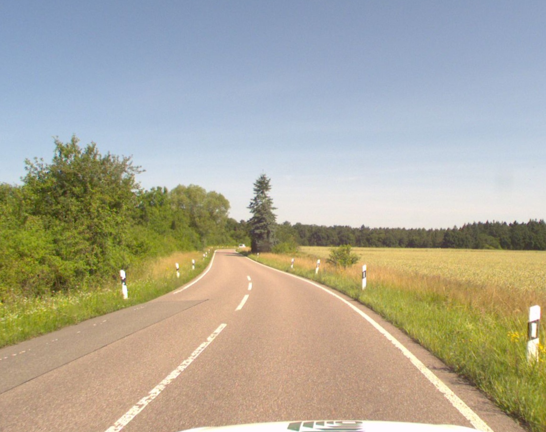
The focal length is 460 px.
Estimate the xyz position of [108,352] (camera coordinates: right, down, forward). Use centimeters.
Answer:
(-259, 217, 757)

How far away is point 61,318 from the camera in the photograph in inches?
424

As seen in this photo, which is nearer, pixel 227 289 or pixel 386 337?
pixel 386 337

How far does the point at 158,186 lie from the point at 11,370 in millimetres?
73016

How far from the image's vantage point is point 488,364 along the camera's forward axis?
4.76m

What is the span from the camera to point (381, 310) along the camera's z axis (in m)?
10.4

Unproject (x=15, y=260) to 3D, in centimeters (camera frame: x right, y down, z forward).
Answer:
(-797, 143, 1529)

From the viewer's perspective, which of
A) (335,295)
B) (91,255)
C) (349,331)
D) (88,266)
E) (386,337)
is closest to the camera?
(386,337)

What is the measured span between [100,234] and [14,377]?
1375 cm

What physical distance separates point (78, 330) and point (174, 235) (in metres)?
63.3

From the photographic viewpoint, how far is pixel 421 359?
603cm

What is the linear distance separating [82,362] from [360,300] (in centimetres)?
787

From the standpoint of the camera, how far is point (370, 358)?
614cm

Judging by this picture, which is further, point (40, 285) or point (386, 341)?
point (40, 285)

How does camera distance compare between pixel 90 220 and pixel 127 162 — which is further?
pixel 127 162

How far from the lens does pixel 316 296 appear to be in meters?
14.5

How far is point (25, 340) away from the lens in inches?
358

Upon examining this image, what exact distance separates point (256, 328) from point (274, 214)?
70.7 metres

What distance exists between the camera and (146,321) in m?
10.7

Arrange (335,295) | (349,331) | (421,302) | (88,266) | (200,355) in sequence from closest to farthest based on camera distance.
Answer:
(200,355), (349,331), (421,302), (335,295), (88,266)

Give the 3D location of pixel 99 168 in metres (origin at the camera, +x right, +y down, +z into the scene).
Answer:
(-7.10, -1.90, 20.15)

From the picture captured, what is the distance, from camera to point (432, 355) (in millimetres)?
6152

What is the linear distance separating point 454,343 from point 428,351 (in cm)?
38
